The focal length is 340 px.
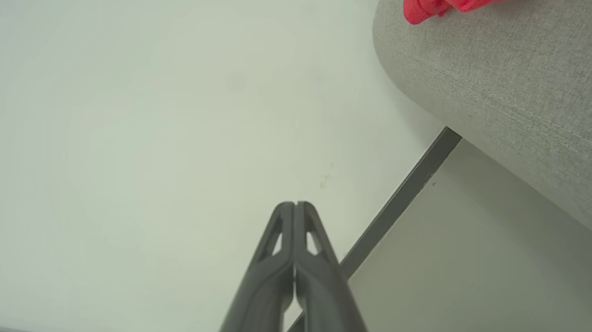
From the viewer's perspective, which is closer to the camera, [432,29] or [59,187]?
[432,29]

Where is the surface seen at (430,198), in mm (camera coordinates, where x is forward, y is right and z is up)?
(659, 272, -67)

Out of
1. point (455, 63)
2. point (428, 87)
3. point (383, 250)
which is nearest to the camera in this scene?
point (455, 63)

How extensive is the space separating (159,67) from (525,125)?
1.540 feet

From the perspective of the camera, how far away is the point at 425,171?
66.4 centimetres

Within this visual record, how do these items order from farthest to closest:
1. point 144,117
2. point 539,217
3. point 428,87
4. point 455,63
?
point 144,117 → point 539,217 → point 428,87 → point 455,63

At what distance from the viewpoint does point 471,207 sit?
0.566m

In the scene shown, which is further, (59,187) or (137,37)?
(59,187)

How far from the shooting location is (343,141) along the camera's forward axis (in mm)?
608

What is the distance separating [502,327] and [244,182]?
0.472 m

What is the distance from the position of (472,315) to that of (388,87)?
395 mm

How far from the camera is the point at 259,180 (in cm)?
62.3

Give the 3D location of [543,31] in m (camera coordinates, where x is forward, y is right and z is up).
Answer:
(0.184, 0.143, 0.078)

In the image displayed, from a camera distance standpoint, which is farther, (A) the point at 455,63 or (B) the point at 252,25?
(B) the point at 252,25

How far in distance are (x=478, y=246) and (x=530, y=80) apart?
0.417 m

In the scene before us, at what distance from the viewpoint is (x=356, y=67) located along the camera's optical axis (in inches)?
21.28

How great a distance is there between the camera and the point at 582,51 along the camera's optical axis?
16.2 cm

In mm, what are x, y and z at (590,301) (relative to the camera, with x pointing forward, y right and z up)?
(370, 357, -164)

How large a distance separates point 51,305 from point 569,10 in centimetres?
93.1

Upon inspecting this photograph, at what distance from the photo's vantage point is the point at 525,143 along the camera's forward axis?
0.207 metres

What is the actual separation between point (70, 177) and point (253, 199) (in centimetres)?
31.2

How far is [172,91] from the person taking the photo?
1.694 ft

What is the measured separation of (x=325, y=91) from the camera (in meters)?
0.553
